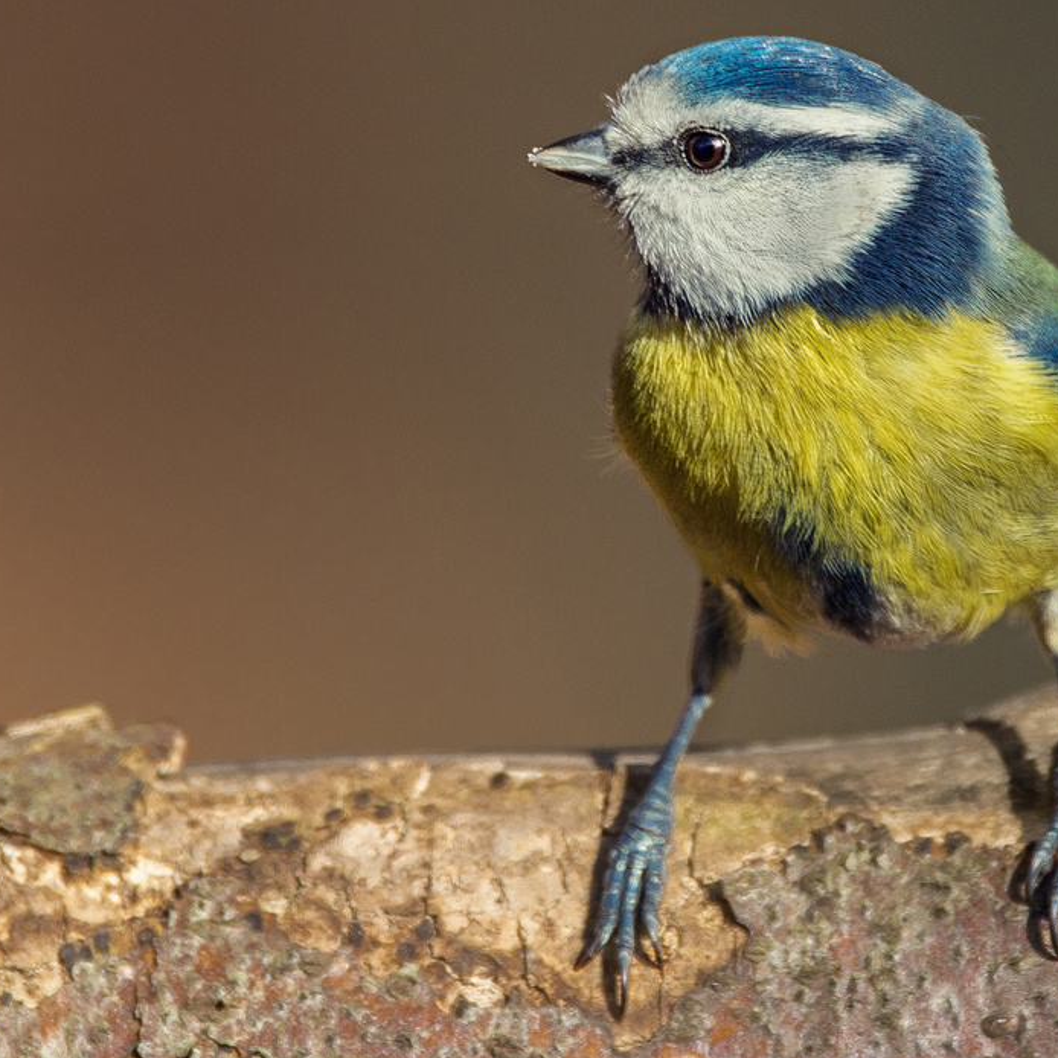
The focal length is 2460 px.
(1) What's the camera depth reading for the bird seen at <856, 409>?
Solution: 18.6 cm.
